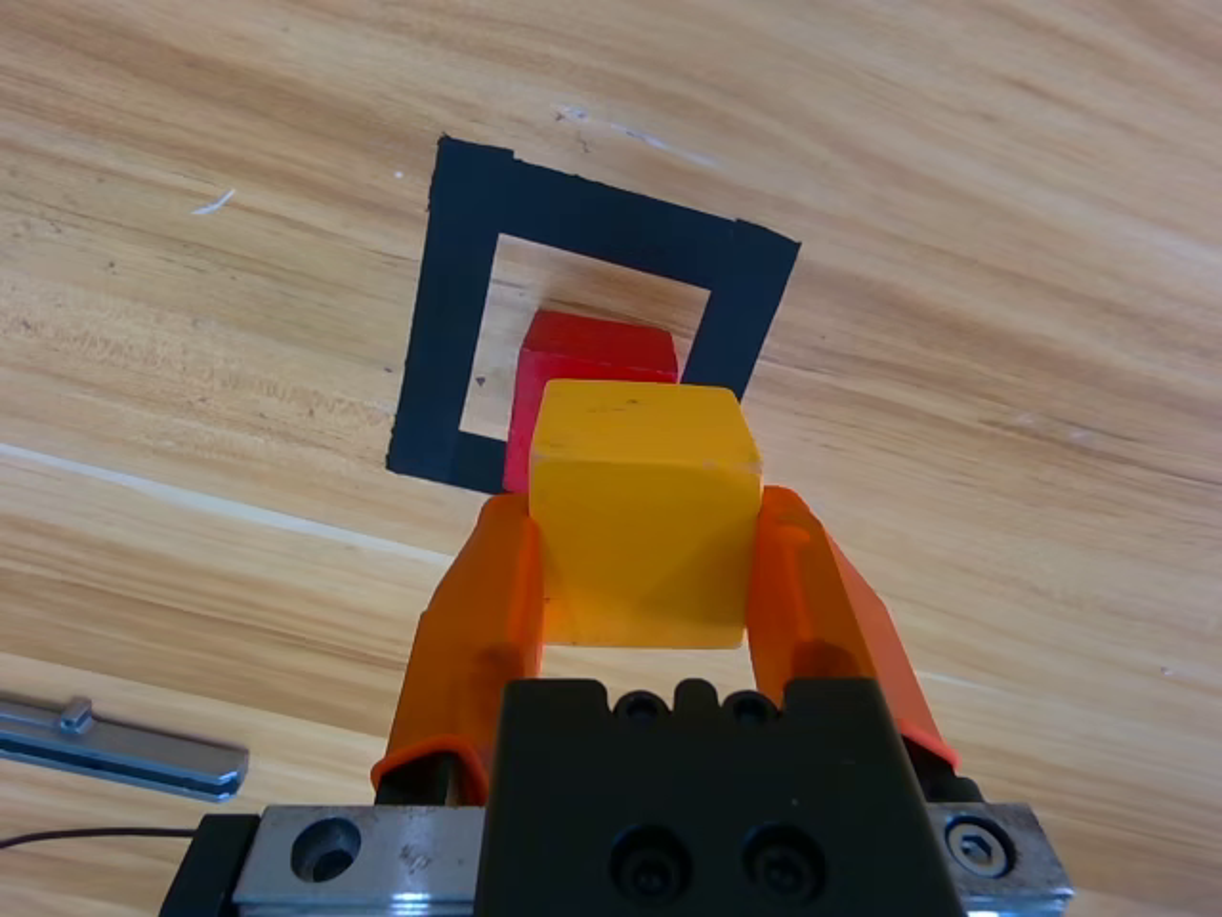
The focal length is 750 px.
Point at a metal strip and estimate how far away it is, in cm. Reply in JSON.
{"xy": [115, 747], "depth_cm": 28.7}
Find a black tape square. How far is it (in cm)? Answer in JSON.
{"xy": [453, 316], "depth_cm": 22.1}
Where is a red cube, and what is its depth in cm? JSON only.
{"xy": [594, 352], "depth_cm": 19.0}
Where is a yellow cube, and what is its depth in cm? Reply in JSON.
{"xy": [640, 509], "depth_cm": 13.3}
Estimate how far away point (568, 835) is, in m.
0.066
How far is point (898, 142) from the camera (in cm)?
19.7
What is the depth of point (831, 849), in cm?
6.5
